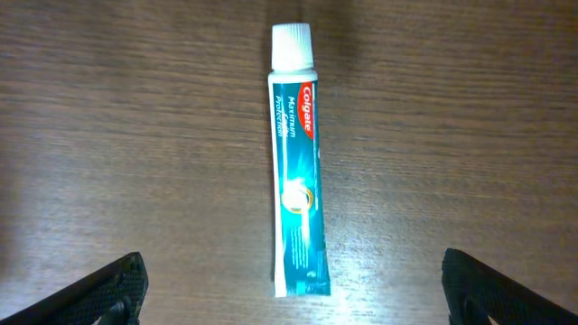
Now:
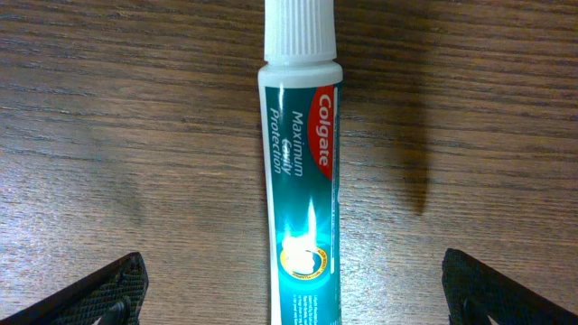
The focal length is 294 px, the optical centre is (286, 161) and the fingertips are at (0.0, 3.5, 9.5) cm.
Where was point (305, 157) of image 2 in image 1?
[296, 124]
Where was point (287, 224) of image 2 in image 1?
[285, 171]
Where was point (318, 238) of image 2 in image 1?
[306, 181]
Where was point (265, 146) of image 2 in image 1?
[272, 120]
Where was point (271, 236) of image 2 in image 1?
[275, 186]
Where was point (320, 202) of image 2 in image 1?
[307, 154]
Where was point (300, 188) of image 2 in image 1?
[294, 145]
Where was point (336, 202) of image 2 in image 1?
[317, 157]
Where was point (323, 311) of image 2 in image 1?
[313, 240]
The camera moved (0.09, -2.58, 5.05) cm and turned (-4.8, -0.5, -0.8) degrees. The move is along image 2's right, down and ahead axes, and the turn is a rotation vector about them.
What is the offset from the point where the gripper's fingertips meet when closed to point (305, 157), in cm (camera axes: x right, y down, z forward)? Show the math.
Same point in image 1: (296, 124)
Lens distortion: small
With the camera's turn undone = (296, 124) rotated by (4.8, 0.5, 0.8) degrees = (299, 99)
Disparity in y = 99 - 157 = -58 px
Pixels from centre = 99 - 161 = -62 px
Depth = (focal length × move down - pixels from centre × move ahead) / disparity = (294 × (-2.58) - (-62) × 5.05) / (-58) = (-758.52 - (-313.1)) / (-58) = -445.42 / (-58) = 7.7 cm
Right of the camera = (x - centre x) × depth / focal length = (305 - 286) × 7.7 / 294 = 0.5 cm
Down from the camera = (y - centre y) × depth / focal length = (157 - 161) × 7.7 / 294 = -0.1 cm
Offset = (right, down, depth) - fingertips = (0.5, -0.1, 7.7) - (0.0, 3.5, 9.5) = (0.5, -3.6, -1.8) cm
If I closed now, would that point be between the fingertips? no
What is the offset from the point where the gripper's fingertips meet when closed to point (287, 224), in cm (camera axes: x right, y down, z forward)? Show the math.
Same point in image 1: (285, 171)
Lens distortion: small
With the camera's turn undone = (285, 171) rotated by (4.8, 0.5, 0.8) degrees = (288, 146)
Disparity in y = 146 - 224 = -78 px
Pixels from centre = 146 - 161 = -15 px
Depth = (focal length × move down - pixels from centre × move ahead) / disparity = (294 × (-2.58) - (-15) × 5.05) / (-78) = (-758.52 - (-75.75)) / (-78) = -682.77 / (-78) = 8.8 cm
Right of the camera = (x - centre x) × depth / focal length = (287 - 286) × 8.8 / 294 = 0.0 cm
Down from the camera = (y - centre y) × depth / focal length = (224 - 161) × 8.8 / 294 = 1.9 cm
Offset = (right, down, depth) - fingertips = (0.0, 1.9, 8.8) - (0.0, 3.5, 9.5) = (0.0, -1.6, -0.7) cm
If I closed now, would that point be between the fingertips? maybe
